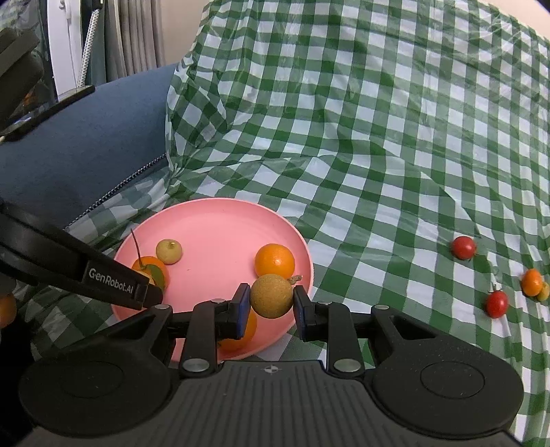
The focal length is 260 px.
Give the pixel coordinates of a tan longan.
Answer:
(271,295)

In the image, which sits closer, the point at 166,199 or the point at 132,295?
the point at 132,295

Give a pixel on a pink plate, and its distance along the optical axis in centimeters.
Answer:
[220, 220], 29.6 centimeters

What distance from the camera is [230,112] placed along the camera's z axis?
18.39 inches

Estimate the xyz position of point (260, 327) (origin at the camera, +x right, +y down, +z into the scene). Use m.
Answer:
(-0.010, 0.079, 0.200)

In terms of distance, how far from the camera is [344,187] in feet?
1.202

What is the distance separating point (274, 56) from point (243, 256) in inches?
17.18

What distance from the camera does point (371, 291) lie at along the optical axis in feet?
0.788

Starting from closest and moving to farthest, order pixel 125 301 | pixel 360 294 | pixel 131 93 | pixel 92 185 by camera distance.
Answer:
pixel 125 301, pixel 360 294, pixel 92 185, pixel 131 93

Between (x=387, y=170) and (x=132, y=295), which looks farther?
(x=387, y=170)

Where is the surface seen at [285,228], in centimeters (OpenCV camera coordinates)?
(1.4, -0.2, 27.5)

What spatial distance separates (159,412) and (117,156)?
0.345m

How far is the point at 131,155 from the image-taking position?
0.317m

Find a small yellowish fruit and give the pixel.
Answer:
[545, 292]

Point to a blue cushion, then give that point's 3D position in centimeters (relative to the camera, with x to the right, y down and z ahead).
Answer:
(79, 137), at (-23.8, -11.4, 23.5)

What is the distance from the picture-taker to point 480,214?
31.9cm

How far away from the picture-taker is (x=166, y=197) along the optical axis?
1.050 feet

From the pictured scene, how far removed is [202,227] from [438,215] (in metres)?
0.324

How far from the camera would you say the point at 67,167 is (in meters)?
0.226

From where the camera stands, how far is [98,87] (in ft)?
0.960

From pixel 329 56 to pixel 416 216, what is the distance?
0.359 m
